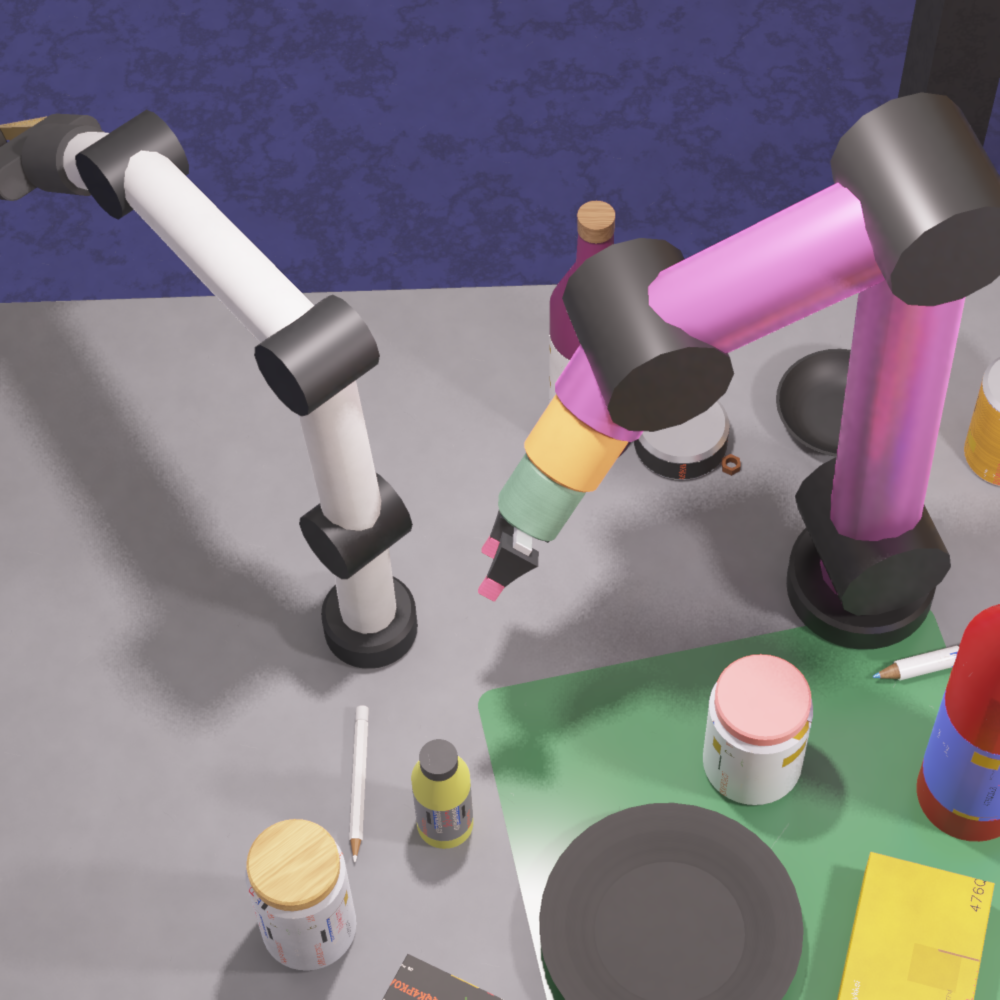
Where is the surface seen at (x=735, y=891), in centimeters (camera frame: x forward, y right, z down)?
(171.8, 18.8, 31.2)

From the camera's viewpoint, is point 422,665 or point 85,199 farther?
point 85,199

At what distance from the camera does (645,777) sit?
5.843ft

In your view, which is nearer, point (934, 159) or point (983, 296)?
point (934, 159)

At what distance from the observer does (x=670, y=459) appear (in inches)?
75.39

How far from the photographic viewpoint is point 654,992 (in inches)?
65.98

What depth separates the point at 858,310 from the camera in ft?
5.038

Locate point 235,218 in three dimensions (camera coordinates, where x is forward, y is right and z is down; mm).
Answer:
(3134, -385, -409)

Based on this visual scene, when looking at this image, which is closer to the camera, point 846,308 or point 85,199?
point 846,308

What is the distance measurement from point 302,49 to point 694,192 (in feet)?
2.166

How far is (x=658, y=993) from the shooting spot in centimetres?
167.5

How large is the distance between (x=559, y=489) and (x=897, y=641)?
0.399 metres

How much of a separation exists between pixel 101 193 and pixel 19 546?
0.365 m

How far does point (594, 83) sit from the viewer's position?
3.265 meters

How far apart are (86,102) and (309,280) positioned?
50.0cm

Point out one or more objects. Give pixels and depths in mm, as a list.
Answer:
- jar (757, 729): 1671 mm
- nut (731, 460): 1947 mm

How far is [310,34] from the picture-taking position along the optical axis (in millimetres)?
3335

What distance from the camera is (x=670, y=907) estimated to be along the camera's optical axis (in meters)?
1.714
